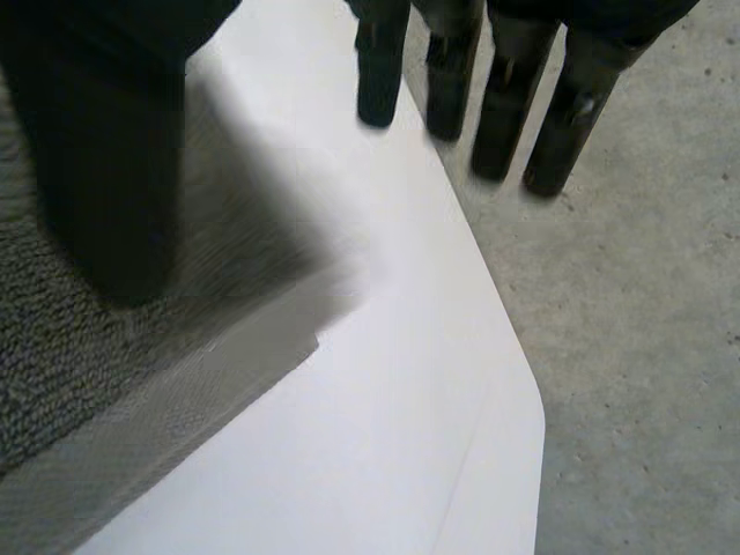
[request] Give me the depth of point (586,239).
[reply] Maybe 50.3 cm.
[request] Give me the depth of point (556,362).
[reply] Maybe 55.7 cm.
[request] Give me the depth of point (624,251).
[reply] Maybe 49.2 cm.
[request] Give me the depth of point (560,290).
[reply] Maybe 53.1 cm.
